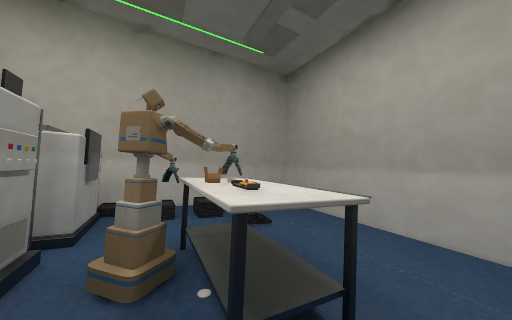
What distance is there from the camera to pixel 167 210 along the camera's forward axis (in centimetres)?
350.0

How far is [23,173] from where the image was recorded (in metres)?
1.638

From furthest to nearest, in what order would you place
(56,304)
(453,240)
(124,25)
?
1. (124,25)
2. (453,240)
3. (56,304)

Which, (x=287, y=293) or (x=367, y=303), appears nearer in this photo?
(x=287, y=293)

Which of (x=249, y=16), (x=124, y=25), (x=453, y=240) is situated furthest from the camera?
(x=124, y=25)

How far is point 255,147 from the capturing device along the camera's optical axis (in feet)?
18.944

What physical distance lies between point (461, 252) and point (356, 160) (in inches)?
78.68

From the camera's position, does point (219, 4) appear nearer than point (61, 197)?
No

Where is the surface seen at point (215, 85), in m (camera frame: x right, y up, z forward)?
(-1.089, 2.004, 5.237)

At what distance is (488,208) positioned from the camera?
2.421 m

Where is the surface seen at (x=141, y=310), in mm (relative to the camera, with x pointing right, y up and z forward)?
(-782, -1028, 1330)

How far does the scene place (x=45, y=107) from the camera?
12.110 ft

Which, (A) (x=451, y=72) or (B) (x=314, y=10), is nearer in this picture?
(A) (x=451, y=72)

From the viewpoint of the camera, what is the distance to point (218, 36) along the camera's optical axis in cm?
460.7

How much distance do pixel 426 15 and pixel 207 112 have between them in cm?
460.2

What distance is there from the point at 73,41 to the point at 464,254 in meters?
7.454

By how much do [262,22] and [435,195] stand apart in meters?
4.411

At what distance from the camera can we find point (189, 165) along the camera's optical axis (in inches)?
192.63

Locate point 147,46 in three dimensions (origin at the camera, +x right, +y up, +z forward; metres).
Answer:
(-2.508, 2.624, 4.501)

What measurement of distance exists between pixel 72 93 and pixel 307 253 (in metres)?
5.160

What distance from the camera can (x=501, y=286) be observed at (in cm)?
183.0

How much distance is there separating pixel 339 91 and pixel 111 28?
204.93 inches

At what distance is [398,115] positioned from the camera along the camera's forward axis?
338.4 cm
